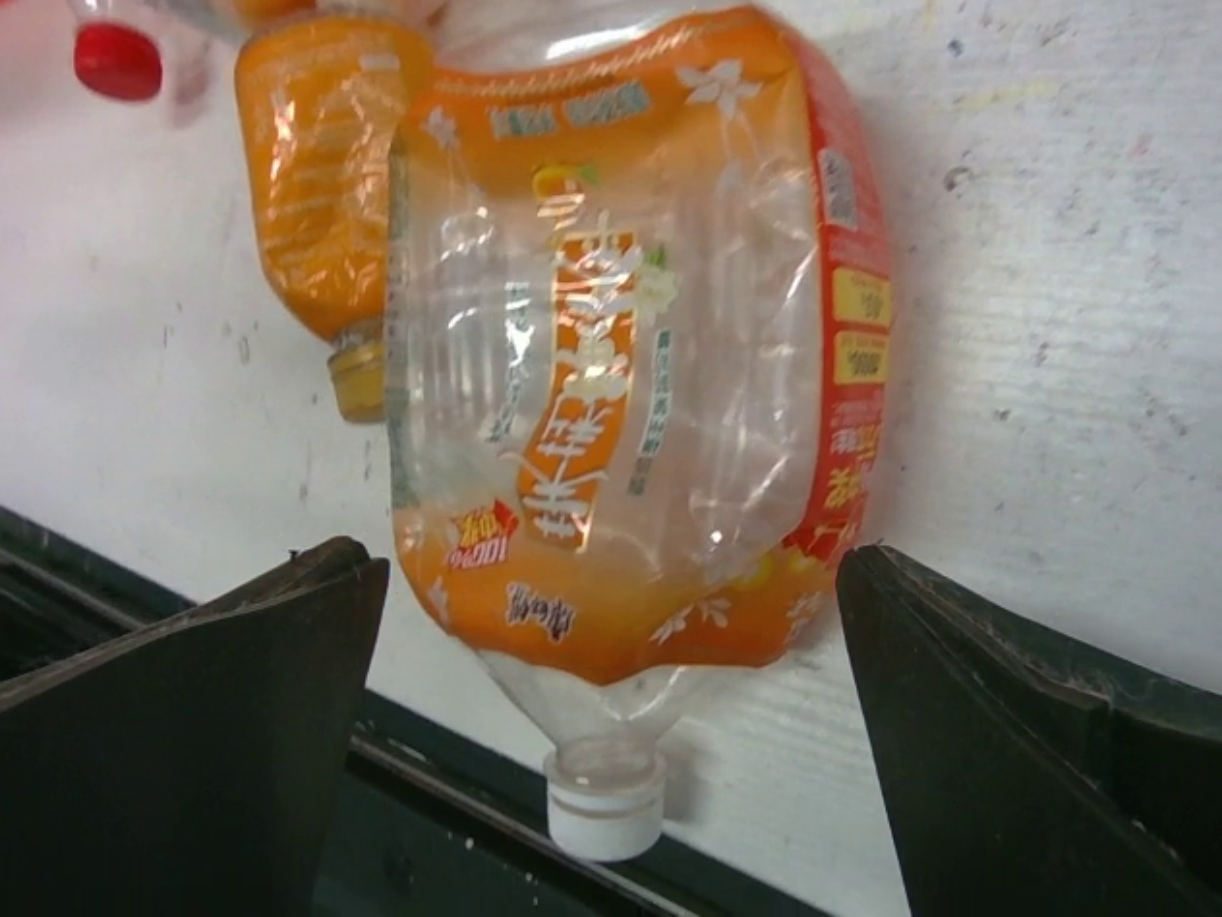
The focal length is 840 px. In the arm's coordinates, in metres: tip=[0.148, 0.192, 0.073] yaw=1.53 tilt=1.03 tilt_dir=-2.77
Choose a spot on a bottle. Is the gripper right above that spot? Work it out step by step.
Bottle: at (639, 316)
Going straight down, the gripper lands at: (670, 546)
Gap right in the picture ≈ -0.013 m
Gap up in the picture ≈ 0.050 m
Picture right, in the arm's axes = (cos(yaw), sin(yaw)) = (cos(1.53), sin(1.53)) = (0.041, 0.999)
Picture up, in the arm's axes = (-sin(yaw), cos(yaw)) = (-0.999, 0.041)
Move = gap right × picture right + gap up × picture up = -0.013 × (0.041, 0.999) + 0.050 × (-0.999, 0.041) = (-0.050, -0.011) m
Target = tip + move = (0.148, 0.192) + (-0.050, -0.011) = (0.098, 0.181) m
Distance to move = √((-0.050)² + (-0.011)²) = 0.051 m
Lined up (within 0.02 m)? 0.051 ≥ 0.02, so no
